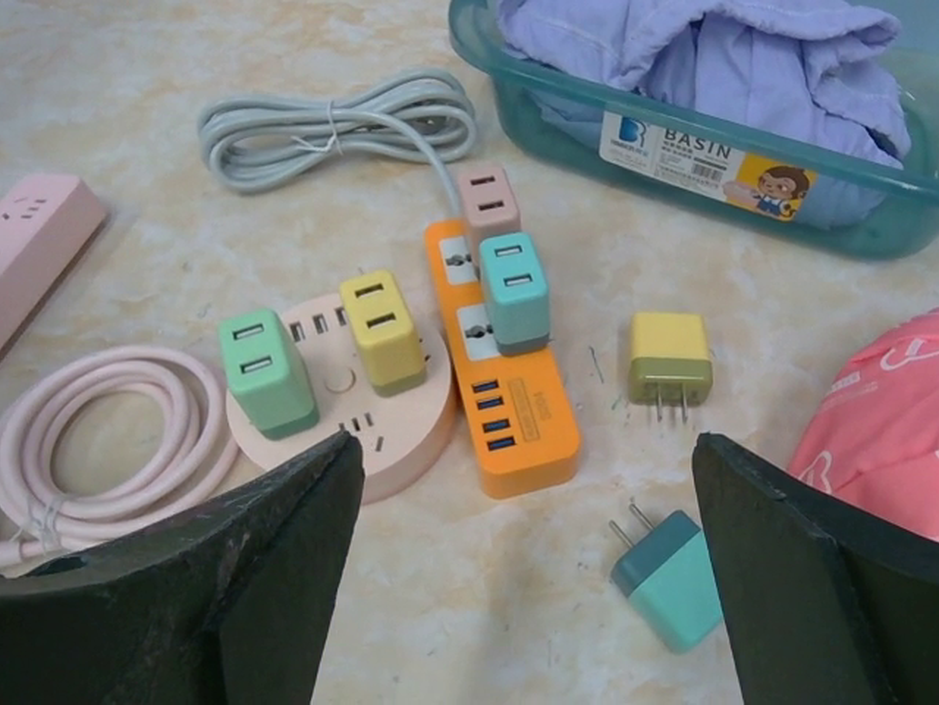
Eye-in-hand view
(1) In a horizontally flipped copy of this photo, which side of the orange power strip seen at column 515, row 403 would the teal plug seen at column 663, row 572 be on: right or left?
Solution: left
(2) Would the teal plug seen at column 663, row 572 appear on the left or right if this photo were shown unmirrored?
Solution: right
